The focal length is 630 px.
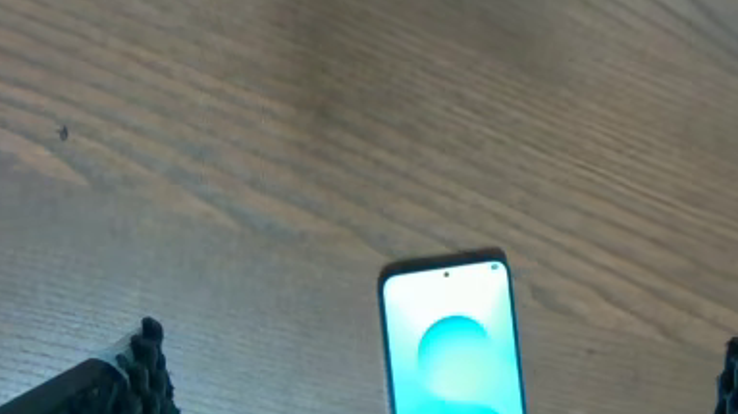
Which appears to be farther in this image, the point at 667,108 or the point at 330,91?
the point at 667,108

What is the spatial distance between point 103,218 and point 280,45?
12.2 cm

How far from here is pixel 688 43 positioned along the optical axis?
392 mm

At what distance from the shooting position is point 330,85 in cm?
34.2

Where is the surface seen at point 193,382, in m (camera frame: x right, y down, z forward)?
(-0.083, 0.084, 0.323)

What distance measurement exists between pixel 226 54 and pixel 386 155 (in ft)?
0.323

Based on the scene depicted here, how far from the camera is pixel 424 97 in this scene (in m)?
0.352

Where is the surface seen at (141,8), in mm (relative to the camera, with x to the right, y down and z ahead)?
(-113, -100, 323)

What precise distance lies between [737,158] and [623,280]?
123mm

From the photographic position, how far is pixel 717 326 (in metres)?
0.388

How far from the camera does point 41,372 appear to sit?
31.0 cm

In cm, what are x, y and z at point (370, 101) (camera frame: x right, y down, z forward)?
(0.2, -5.9, 34.6)

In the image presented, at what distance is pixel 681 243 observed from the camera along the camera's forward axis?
0.385 meters

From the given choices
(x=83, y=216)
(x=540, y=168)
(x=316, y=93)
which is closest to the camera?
(x=83, y=216)

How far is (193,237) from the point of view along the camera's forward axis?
325 mm

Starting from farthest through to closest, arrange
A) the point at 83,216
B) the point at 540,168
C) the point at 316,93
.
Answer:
the point at 540,168
the point at 316,93
the point at 83,216

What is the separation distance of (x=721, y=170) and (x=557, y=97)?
131mm

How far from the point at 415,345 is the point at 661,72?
0.779ft

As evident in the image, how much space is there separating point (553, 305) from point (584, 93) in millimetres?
132

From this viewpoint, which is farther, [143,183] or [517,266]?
[517,266]

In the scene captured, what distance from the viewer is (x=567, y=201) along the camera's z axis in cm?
36.9

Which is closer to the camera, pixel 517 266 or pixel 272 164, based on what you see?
pixel 272 164

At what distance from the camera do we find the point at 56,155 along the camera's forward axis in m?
0.314
